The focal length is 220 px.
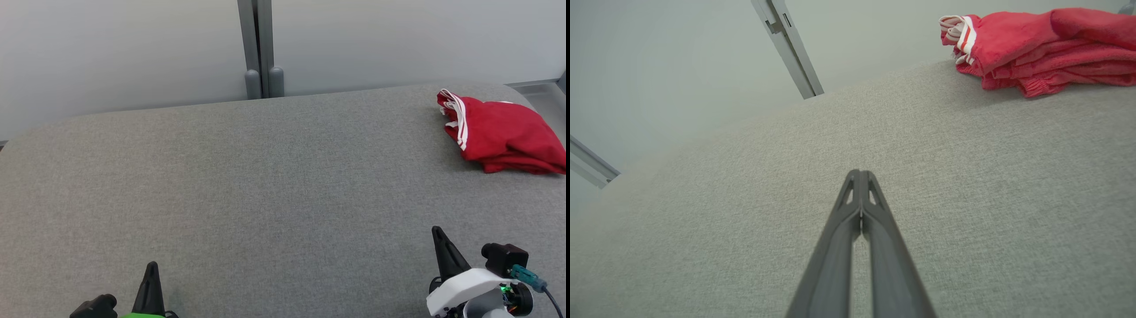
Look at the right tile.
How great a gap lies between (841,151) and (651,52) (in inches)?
30.84

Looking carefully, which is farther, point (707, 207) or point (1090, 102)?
point (707, 207)

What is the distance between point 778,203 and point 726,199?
8.2 cm

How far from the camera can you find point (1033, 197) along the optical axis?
0.495ft

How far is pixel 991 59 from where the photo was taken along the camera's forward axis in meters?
0.19

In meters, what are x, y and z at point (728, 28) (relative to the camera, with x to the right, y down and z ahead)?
(-0.355, -0.370, 0.605)

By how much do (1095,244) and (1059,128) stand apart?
10.6cm

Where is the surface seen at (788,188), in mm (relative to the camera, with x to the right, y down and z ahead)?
(-69, 32, 234)

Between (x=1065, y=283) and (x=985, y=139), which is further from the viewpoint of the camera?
(x=985, y=139)

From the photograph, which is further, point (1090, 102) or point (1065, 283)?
point (1090, 102)

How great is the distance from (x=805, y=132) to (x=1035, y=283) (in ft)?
0.91

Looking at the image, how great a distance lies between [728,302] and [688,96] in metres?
0.80

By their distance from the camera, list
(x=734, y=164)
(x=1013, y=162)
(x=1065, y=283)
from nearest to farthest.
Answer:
(x=1065, y=283), (x=1013, y=162), (x=734, y=164)

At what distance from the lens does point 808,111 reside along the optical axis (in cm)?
36.4

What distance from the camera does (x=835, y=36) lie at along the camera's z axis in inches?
24.64

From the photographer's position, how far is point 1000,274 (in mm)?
130

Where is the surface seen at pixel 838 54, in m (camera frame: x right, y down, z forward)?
(-0.042, -0.315, 0.658)

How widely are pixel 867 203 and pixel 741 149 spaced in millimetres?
312

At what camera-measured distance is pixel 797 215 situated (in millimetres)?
206

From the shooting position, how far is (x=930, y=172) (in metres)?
0.19

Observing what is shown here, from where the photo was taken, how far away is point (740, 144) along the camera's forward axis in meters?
0.35

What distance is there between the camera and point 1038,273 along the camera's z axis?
123 mm

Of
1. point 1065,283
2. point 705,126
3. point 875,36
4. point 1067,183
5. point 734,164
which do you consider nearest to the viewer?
point 1065,283
